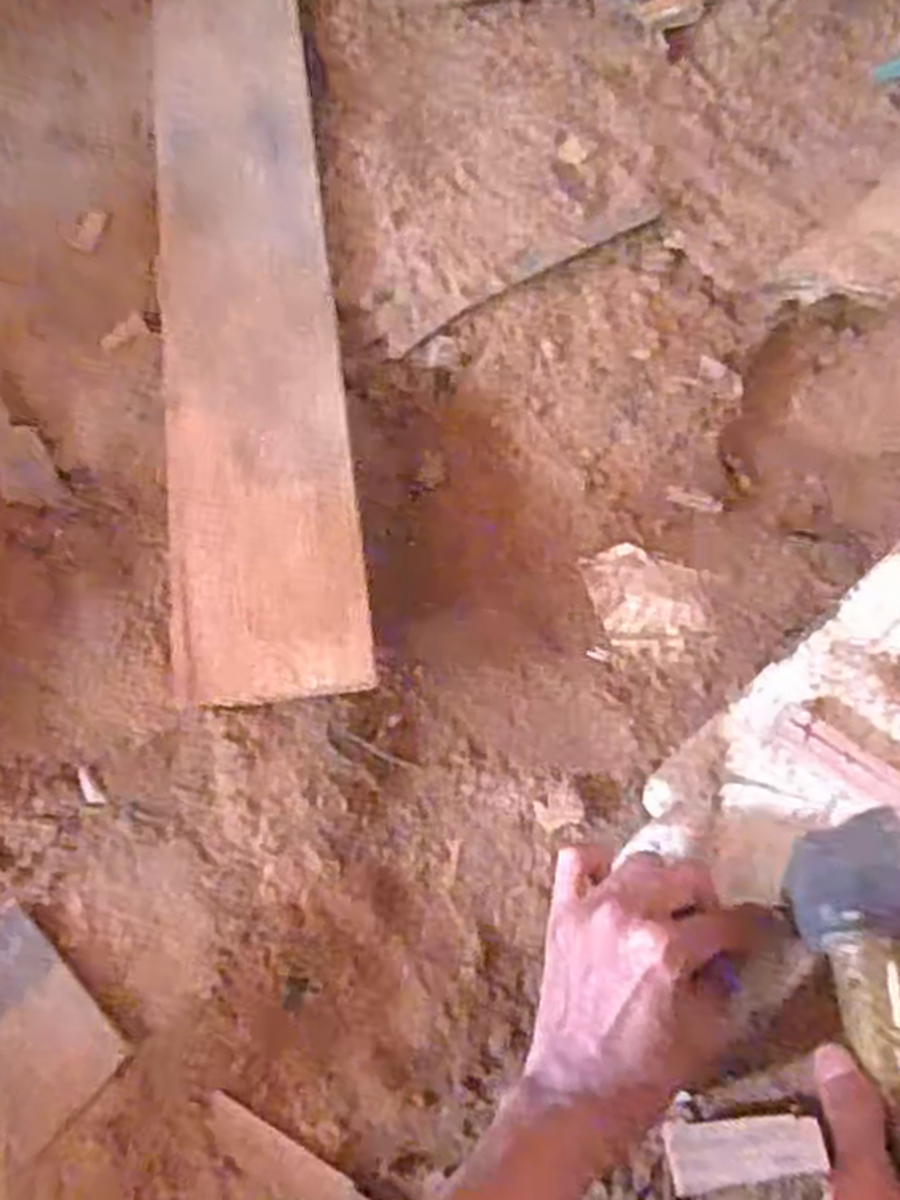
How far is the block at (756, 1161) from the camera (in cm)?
52.7
